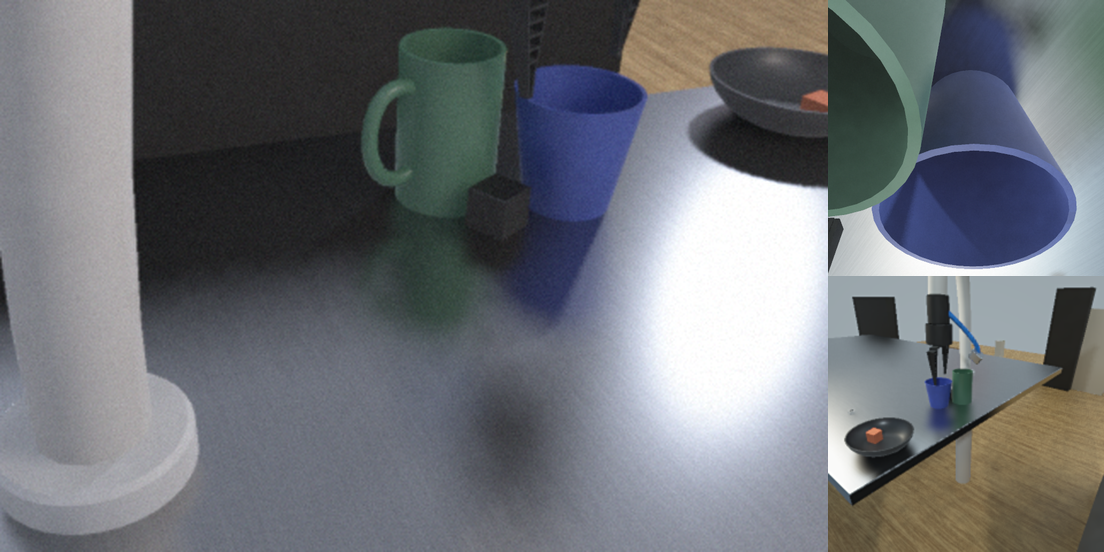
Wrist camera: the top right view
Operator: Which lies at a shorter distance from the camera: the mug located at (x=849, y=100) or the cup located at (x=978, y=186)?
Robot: The mug sits closer.
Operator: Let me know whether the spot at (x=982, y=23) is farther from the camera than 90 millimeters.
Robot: Yes.
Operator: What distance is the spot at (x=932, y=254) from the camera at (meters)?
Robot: The spot at (x=932, y=254) sits about 0.150 meters away.
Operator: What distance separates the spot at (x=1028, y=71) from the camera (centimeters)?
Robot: Its depth is about 17.1 centimeters.
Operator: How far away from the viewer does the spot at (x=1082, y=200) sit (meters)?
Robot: Roughly 0.246 meters from the viewpoint.
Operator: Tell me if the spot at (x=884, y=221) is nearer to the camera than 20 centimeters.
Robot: Yes.
